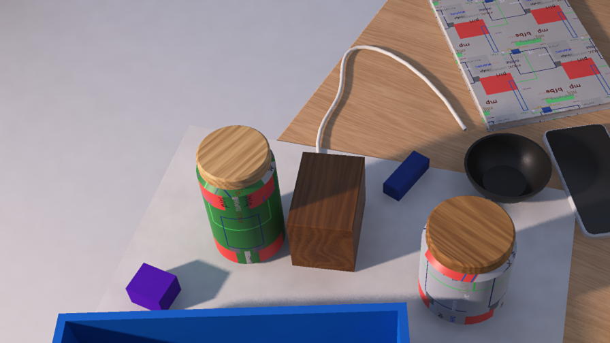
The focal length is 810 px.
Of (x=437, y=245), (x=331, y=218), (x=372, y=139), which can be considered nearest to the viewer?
(x=437, y=245)

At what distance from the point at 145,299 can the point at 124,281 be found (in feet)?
0.162

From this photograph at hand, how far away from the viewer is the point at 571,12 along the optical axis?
100.0 centimetres

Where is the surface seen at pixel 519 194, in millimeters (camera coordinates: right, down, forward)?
(221, 24, 838)

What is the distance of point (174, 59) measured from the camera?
2194mm

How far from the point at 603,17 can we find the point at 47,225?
4.354 ft

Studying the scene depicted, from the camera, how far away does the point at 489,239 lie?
27.25 inches

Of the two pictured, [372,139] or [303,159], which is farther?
[372,139]

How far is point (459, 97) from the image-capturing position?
0.939 meters

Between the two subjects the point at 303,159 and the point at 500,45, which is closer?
the point at 303,159

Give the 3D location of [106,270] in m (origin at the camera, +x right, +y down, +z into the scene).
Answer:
(-0.434, 0.217, 1.777)

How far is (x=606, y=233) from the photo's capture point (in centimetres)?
79.8

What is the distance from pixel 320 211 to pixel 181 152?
226 mm

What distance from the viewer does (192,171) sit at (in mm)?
893

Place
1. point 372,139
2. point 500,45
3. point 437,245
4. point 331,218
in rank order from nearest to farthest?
point 437,245
point 331,218
point 372,139
point 500,45

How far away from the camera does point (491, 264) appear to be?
67.8 centimetres

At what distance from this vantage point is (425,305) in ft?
2.498

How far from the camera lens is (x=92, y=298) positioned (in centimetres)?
173.4

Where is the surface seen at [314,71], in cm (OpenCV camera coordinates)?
(2.6, -26.3, 212.8)

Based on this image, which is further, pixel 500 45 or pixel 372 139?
pixel 500 45

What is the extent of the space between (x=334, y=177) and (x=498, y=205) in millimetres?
159

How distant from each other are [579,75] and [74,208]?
4.259 ft

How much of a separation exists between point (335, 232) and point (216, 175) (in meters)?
0.123
